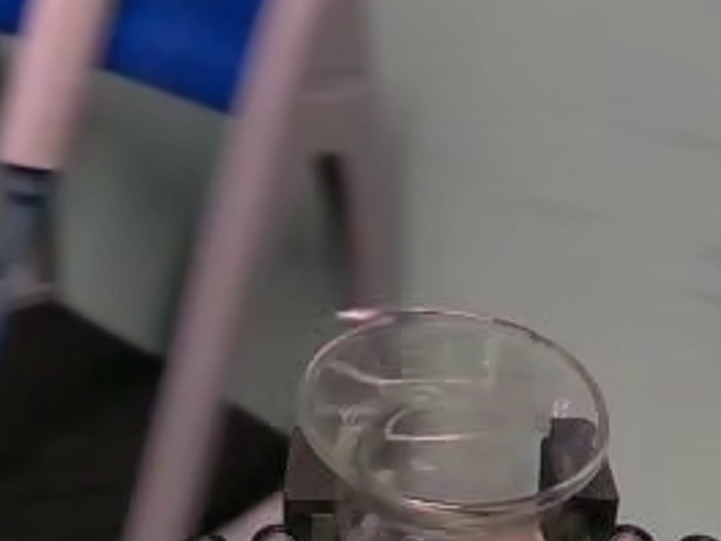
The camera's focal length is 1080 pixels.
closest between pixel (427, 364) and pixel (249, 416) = Pixel (427, 364).
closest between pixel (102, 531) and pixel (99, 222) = Pixel (102, 531).
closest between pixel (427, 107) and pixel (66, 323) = Pixel (427, 107).
